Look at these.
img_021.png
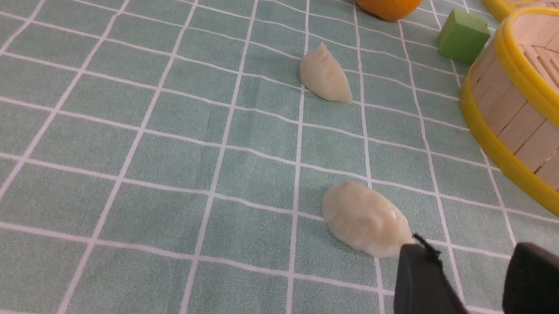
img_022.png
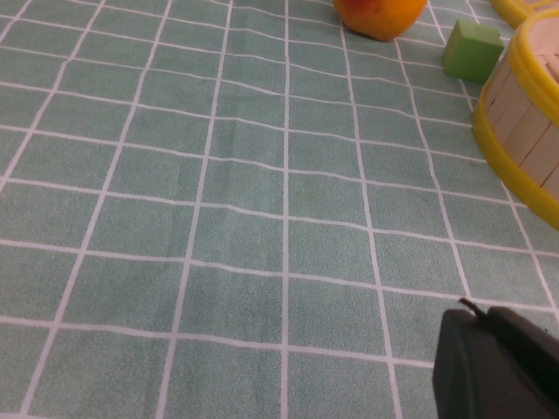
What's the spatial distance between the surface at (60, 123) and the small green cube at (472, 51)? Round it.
Straight line: 31 centimeters.
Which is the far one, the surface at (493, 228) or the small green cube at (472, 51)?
I think the small green cube at (472, 51).
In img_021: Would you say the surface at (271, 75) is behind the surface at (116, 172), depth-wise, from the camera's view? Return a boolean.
True
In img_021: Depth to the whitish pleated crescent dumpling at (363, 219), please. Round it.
Depth: 25 centimeters.
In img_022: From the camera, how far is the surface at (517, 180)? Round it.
I'd say 34 centimeters.
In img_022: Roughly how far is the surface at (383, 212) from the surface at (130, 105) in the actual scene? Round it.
17 centimeters or so.
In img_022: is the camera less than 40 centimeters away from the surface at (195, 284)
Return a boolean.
True
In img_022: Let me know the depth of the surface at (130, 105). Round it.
Its depth is about 33 centimeters.
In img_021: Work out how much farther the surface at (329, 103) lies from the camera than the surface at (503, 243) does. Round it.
Roughly 6 centimeters farther from the camera.
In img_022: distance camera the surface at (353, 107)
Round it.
It's roughly 38 centimeters from the lens.
